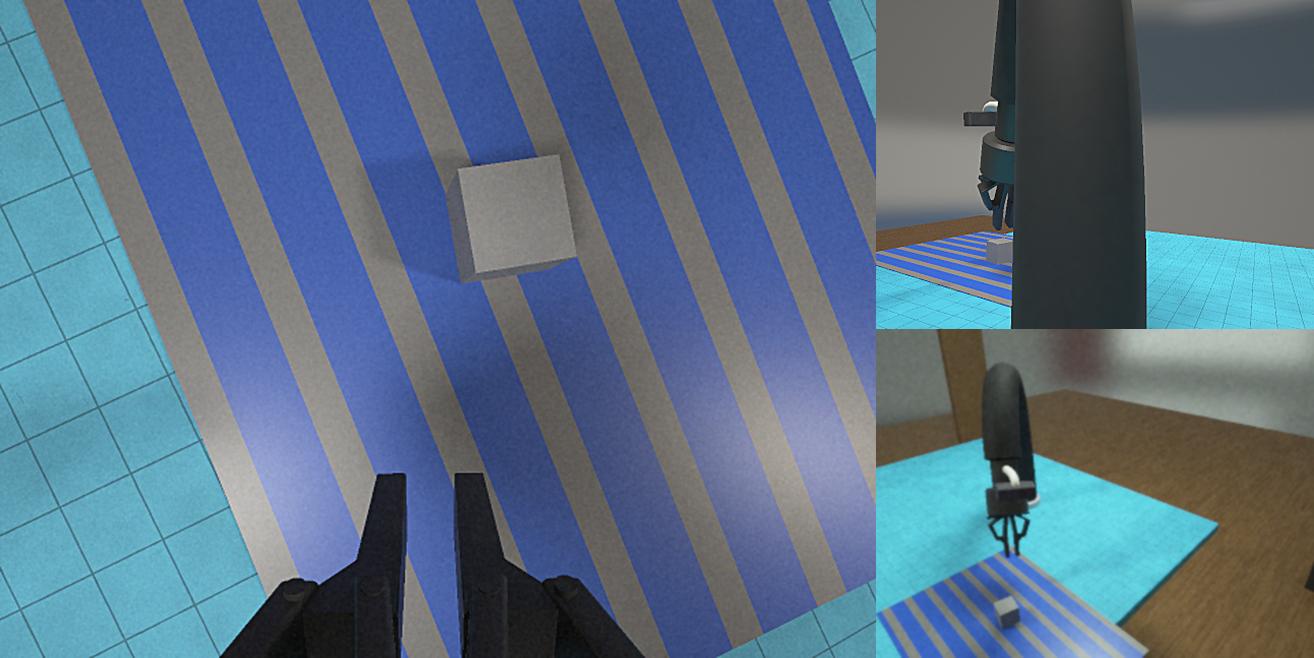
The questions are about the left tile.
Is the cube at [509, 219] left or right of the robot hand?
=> Pretty sure it's right.
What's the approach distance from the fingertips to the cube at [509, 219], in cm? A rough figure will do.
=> I'd say 8 cm.
